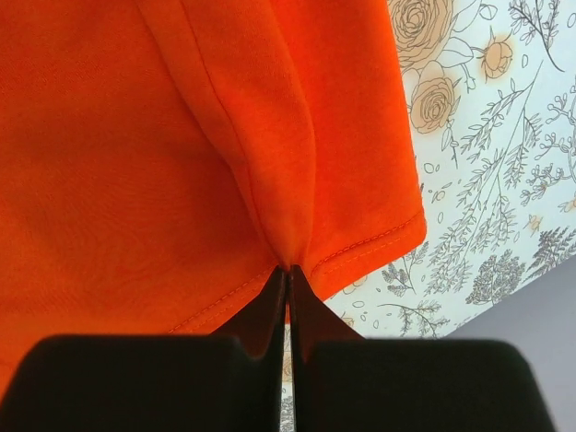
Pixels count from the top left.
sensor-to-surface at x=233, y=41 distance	117 mm
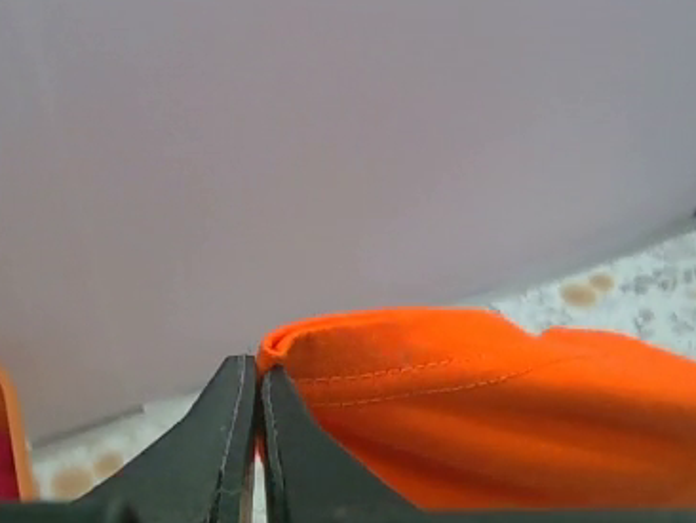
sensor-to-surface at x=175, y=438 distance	98 mm
